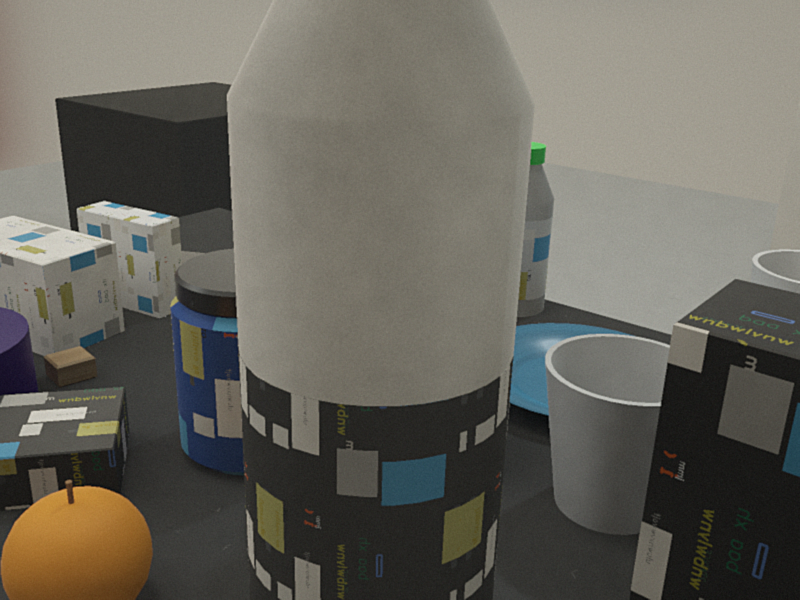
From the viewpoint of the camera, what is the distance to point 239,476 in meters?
0.471

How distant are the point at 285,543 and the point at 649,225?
418.3 centimetres

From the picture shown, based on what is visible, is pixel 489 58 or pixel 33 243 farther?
pixel 33 243

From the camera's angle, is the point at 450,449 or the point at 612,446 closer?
the point at 450,449

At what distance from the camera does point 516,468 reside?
1.596 ft

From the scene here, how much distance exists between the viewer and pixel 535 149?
660 millimetres

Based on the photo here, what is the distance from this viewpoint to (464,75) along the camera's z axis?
8.27 inches

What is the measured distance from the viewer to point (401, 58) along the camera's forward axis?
20.5 cm

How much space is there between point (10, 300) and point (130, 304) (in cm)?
10.1

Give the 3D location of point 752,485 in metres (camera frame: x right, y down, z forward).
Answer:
(0.120, 0.063, 0.287)

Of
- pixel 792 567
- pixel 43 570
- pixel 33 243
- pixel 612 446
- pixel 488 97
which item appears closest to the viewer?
pixel 488 97

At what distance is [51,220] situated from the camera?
13.127 feet

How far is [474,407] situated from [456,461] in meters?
0.017

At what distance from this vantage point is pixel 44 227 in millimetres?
651

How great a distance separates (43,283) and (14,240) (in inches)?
2.55

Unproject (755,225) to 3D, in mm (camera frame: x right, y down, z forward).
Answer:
(1806, -378, 4268)

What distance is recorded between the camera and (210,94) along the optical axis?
2.752 metres
